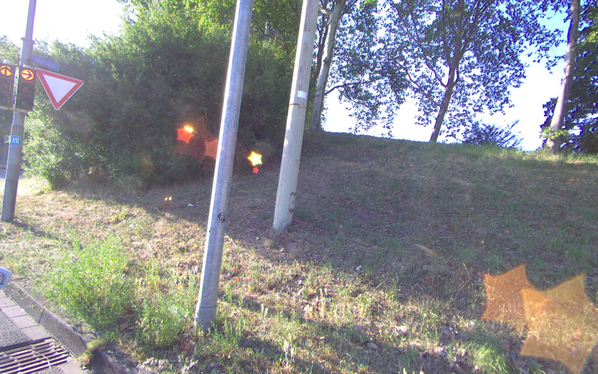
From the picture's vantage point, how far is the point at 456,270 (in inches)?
171

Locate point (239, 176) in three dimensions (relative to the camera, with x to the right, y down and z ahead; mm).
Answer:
(-1859, -563, 9455)

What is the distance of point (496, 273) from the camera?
4171 mm

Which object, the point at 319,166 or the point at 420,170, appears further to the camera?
the point at 319,166

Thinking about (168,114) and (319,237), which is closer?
(319,237)

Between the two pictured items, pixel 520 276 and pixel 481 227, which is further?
pixel 481 227

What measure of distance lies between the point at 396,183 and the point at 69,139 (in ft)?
30.8

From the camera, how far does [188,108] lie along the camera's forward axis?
8.74 metres

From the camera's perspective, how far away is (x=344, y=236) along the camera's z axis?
17.7 feet

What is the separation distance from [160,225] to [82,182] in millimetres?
5721

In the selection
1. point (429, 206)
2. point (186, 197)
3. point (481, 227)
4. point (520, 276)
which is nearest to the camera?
point (520, 276)

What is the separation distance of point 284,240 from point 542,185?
6773 millimetres

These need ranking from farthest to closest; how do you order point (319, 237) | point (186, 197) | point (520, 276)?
point (186, 197) > point (319, 237) > point (520, 276)

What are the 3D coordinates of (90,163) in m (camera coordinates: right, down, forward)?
(-6.84, -1.00, 10.00)

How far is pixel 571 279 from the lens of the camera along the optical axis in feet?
13.0

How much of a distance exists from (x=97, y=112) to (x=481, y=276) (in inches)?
391

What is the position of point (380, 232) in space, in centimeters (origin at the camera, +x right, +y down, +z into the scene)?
(146, 66, 560)

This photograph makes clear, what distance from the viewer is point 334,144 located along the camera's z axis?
40.0ft

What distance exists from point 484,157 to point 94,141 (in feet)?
38.4

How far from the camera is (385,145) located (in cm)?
1148

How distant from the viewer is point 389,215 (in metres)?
6.41

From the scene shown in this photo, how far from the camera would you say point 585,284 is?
3.83 meters

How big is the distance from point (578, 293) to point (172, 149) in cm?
877
